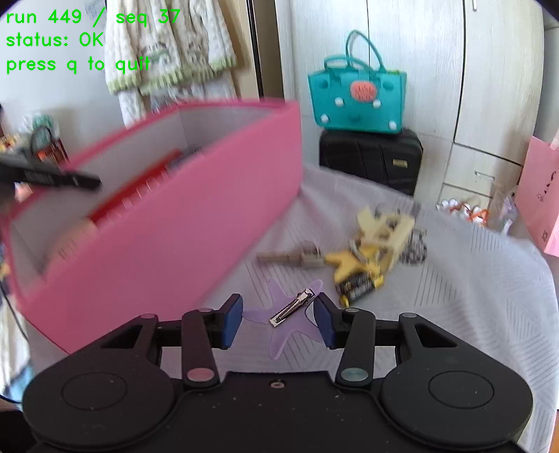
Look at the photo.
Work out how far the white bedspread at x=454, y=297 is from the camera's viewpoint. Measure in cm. ~18.6 cm
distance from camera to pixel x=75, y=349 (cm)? ~11.4 cm
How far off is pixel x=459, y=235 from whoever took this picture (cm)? ~23.8 cm
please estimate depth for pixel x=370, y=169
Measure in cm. ~80.1 cm
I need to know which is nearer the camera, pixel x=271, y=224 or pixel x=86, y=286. pixel x=86, y=286
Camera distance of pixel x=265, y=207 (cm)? ~25.2 cm
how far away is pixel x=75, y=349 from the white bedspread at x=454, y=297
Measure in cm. ~29.0 cm
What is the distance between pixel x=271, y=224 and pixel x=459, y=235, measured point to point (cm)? ~21.3 cm
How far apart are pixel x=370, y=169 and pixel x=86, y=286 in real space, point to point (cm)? ~84.7 cm
